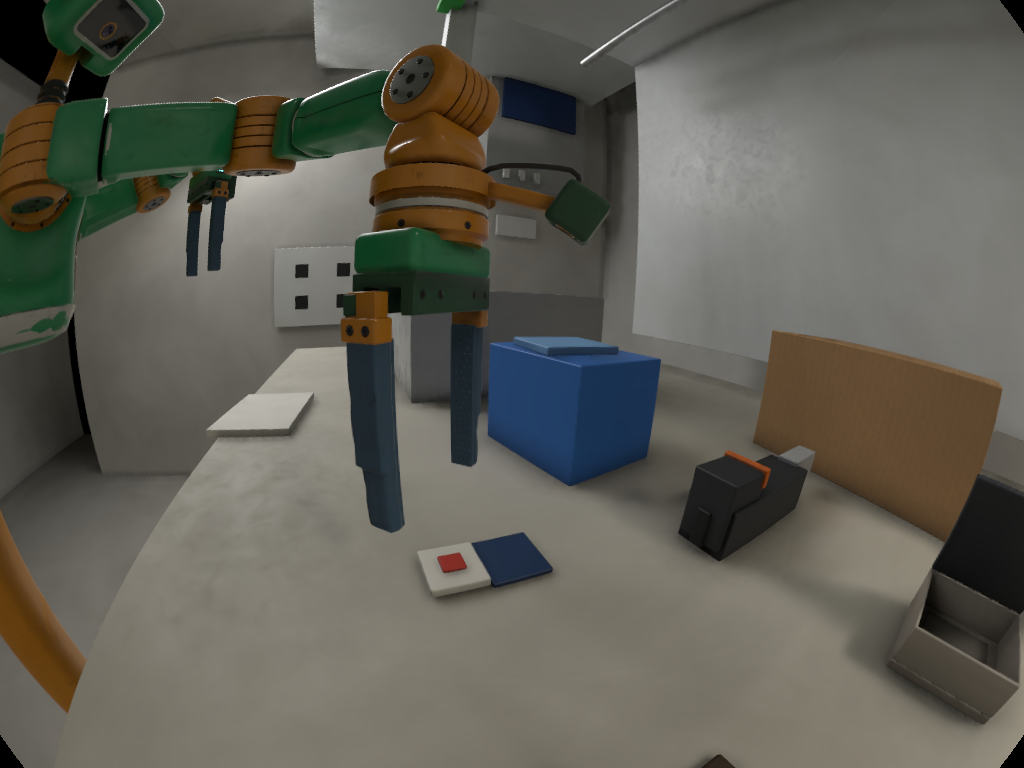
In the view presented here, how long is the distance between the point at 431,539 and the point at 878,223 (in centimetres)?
96.2

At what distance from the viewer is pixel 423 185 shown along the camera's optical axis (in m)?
0.152

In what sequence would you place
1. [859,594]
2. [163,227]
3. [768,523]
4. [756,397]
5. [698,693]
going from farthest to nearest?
1. [163,227]
2. [756,397]
3. [768,523]
4. [859,594]
5. [698,693]

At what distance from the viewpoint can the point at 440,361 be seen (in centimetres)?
64.8

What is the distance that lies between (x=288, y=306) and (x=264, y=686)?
188.7 centimetres

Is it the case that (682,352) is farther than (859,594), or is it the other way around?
(682,352)

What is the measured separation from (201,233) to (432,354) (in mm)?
1757

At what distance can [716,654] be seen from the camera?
162mm

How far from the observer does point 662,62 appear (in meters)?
0.883

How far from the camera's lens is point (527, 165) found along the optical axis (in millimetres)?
167

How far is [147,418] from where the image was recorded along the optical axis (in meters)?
1.377

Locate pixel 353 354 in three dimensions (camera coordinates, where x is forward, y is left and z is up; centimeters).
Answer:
(15.5, 7.0, 1.3)

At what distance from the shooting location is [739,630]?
177mm

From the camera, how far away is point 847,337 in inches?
22.57

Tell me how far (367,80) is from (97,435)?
2636 mm

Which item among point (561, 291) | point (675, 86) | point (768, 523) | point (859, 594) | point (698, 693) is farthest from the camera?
point (561, 291)

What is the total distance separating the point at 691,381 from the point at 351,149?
96.1 centimetres

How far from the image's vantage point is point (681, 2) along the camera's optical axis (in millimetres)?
467

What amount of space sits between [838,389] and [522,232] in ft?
6.383

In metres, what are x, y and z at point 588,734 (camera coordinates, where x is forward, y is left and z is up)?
(0.122, -0.037, -0.170)

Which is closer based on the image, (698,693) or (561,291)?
(698,693)

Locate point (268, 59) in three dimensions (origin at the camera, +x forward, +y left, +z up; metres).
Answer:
(1.182, 1.341, 1.786)

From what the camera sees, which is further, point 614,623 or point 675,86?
point 675,86
